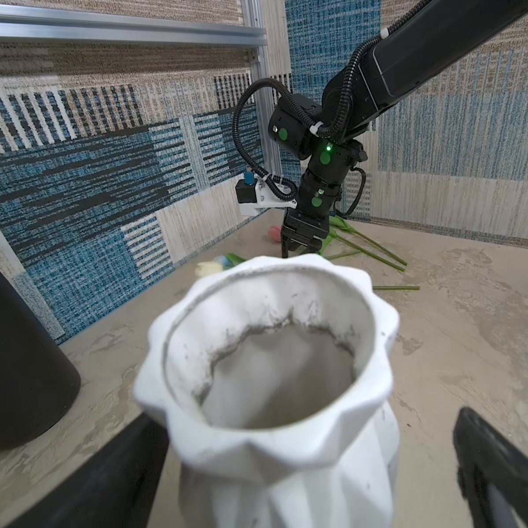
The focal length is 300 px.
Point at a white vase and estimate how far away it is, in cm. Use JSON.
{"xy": [264, 380], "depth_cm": 12.5}
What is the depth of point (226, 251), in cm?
64.0
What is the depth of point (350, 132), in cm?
37.0
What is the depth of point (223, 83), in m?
0.662
